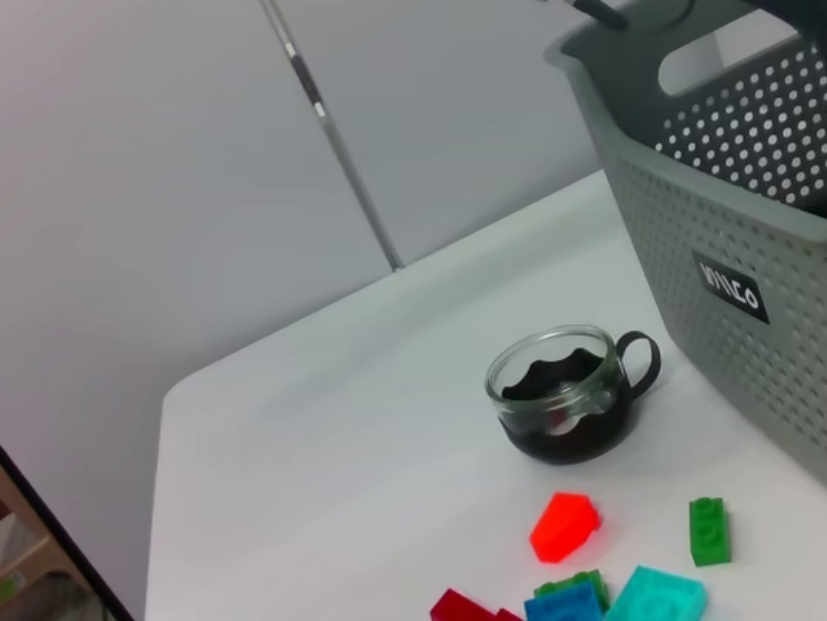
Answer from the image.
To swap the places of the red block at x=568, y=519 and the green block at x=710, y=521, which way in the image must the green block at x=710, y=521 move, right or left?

left

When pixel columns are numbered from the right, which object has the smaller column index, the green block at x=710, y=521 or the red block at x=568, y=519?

the green block

